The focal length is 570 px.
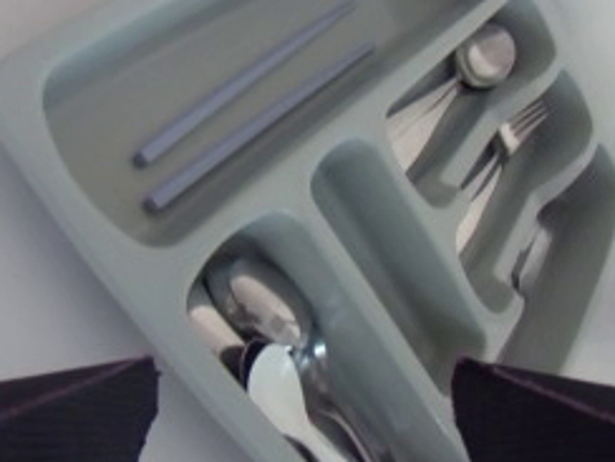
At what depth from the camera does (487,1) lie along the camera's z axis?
1.056 ft

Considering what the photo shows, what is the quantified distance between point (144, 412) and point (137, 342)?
0.349 feet

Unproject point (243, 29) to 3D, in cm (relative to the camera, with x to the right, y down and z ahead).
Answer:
(-3.1, -9.6, 26.2)

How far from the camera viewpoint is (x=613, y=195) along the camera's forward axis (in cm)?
41.1

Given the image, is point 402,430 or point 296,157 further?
point 402,430

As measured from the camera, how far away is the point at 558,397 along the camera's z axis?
72mm

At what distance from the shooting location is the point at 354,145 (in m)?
0.23

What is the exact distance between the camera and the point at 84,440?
7.5 cm

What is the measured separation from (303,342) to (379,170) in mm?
78

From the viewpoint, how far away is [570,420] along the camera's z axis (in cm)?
6.8

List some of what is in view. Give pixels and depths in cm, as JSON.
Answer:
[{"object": "grey drawer tray", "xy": [71, 89], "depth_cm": 19.5}]

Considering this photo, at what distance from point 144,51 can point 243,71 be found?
50mm

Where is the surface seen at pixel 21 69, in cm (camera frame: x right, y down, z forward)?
(-8.9, -5.0, 15.8)

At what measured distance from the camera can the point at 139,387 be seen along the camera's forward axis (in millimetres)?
100

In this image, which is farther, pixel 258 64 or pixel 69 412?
pixel 258 64

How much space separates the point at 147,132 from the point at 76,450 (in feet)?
0.54

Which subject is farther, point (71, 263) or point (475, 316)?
point (475, 316)

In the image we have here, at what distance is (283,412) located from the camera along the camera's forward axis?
0.690 ft
